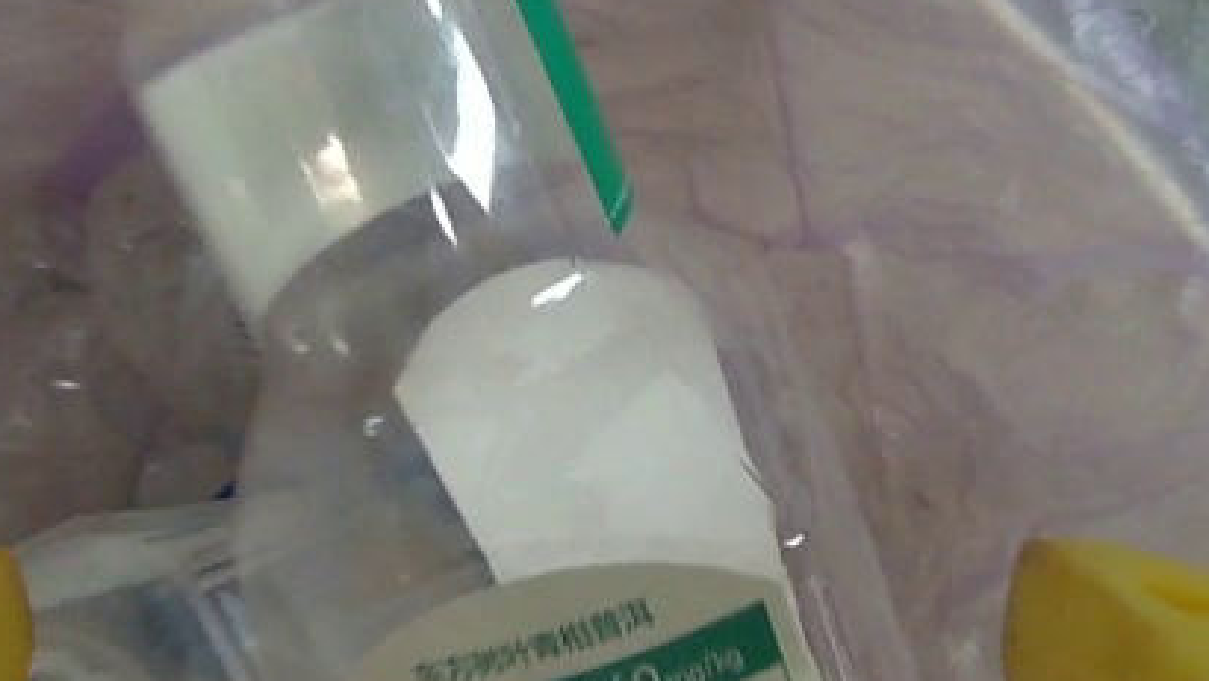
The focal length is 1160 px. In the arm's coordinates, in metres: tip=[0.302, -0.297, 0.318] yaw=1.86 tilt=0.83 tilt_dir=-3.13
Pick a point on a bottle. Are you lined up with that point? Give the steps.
Bottle: pixel (517, 599)
Where the gripper would land if it went straight down: (471, 608)
Error right in the picture ~ 0.003 m
Error up in the picture ~ 0.001 m
Picture right, in the arm's axes = (cos(yaw), sin(yaw)) = (cos(1.86), sin(1.86)) = (-0.285, 0.958)
Picture up, in the arm's axes = (-sin(yaw), cos(yaw)) = (-0.958, -0.285)
Move = error right * picture right + error up * picture up = 0.003 * (-0.285, 0.958) + 0.001 * (-0.958, -0.285) = (-0.002, 0.003) m
New position = tip + move = (0.302, -0.297) + (-0.002, 0.003) = (0.300, -0.294) m
Distance to move = sqrt((-0.002)**2 + 0.003**2) = 0.004 m
Lined up (within 0.02 m)? 0.004 < 0.02, so yes
